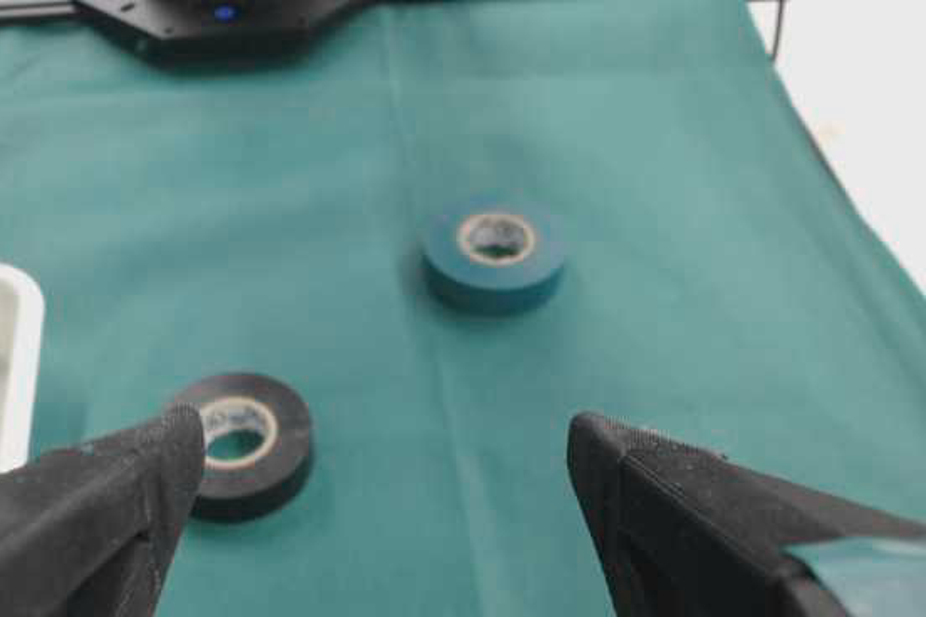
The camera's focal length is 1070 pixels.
Give your best guess for how wide the blue roll is. Answer in a sentence.
=> It measures about 0.068 meters.
Distance of the black tape at pixel 252,485 relative to the blue roll at pixel 495,250? Answer in a sentence.
=> That's roughly 0.186 meters.
What's the distance from my viewpoint to the blue roll? Answer in a sentence.
=> The depth is 0.530 meters.
